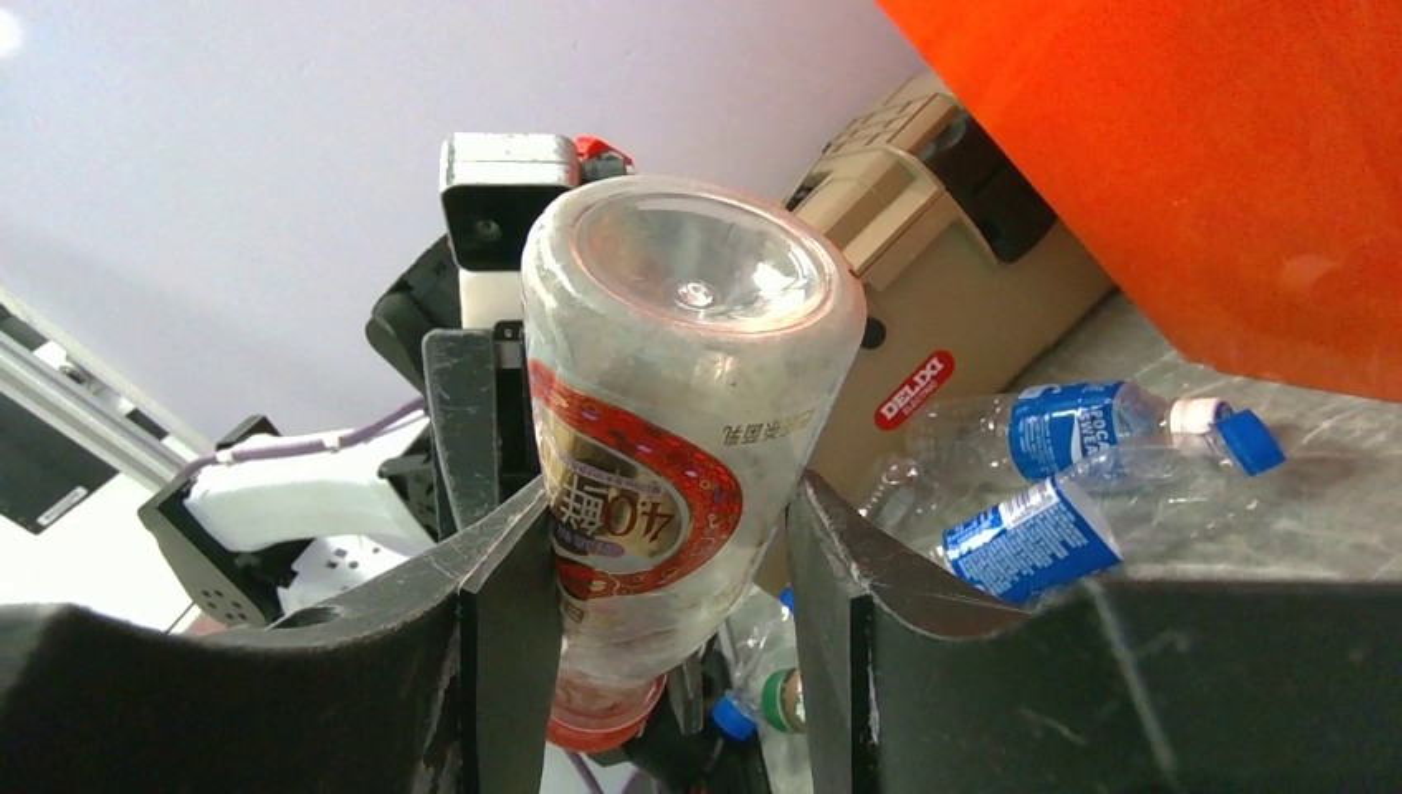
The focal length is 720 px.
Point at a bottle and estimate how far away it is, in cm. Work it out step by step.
Location: (1078, 525)
Opposite edges: (1091, 455), (1126, 558)
Size in pixels = √((1126 − 1091)² + (558 − 455)²) = 109 px
True size ≈ 6.0 cm
Depth = focal length × true size ÷ size in pixels = 720 × 6.0 ÷ 109 = 39.6 cm
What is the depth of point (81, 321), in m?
0.691
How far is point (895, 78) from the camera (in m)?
0.698
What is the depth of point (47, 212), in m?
0.661
